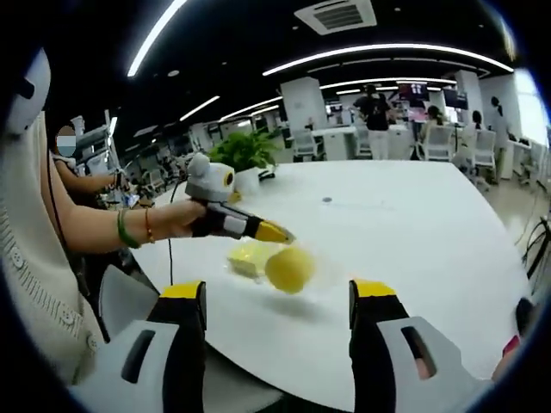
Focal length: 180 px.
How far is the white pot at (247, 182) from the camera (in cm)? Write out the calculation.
Actual span ≈ 12.5 cm
Opposite edges: (247, 169), (247, 194)
Span in the image = 194 − 169 = 25 px
Distance = focal length × actual span ÷ span in the image = 180 × 12.5 ÷ 25 = 90.0 cm
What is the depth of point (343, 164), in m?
1.035
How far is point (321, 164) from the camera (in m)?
1.145
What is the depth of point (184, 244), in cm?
60.0
